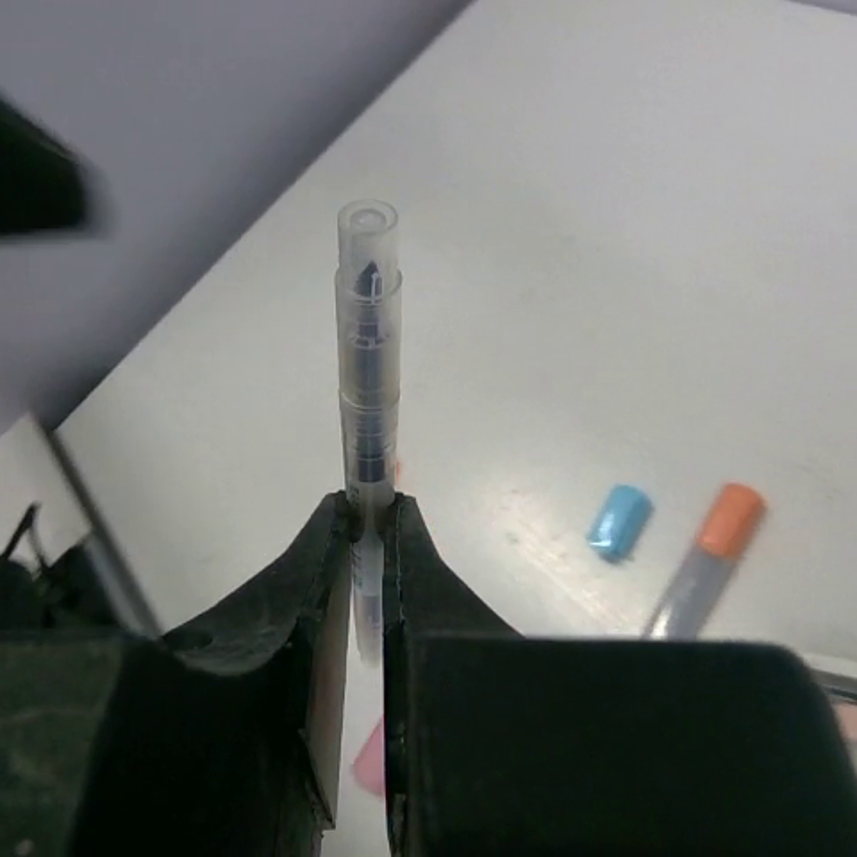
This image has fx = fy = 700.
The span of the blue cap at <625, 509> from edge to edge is 1.0 inches.
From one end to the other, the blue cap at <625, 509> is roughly 1.8 inches.
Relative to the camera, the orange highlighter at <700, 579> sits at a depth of 15.3 inches.
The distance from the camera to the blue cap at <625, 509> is 16.6 inches.
